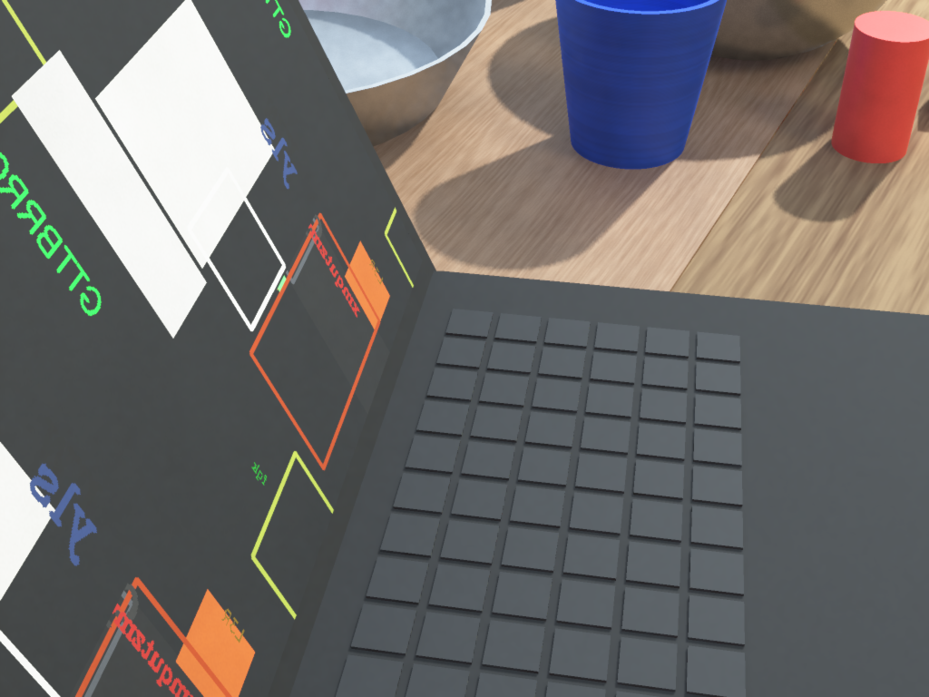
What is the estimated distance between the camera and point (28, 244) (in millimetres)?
282

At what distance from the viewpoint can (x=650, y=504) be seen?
0.395 metres

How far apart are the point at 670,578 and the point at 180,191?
18.4 cm

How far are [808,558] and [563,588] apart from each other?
77 millimetres

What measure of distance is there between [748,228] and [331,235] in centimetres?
21.9

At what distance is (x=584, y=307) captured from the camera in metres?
0.483

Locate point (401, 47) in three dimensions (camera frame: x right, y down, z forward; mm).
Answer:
(-36, -172, 701)

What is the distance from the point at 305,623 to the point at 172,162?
13.7cm

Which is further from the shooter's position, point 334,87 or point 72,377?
point 334,87

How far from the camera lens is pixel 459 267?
52.8 cm

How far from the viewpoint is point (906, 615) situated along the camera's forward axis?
0.359 m

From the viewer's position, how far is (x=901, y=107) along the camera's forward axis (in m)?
0.585

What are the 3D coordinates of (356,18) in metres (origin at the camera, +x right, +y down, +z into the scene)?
(-0.065, -0.198, 0.735)

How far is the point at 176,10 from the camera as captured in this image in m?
0.365

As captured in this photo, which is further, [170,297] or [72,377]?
[170,297]

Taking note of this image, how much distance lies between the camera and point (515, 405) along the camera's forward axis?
43.5 centimetres

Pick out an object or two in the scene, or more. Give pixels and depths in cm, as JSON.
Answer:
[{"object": "cylinder", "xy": [881, 86], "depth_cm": 57.9}]

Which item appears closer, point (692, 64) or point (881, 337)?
point (881, 337)
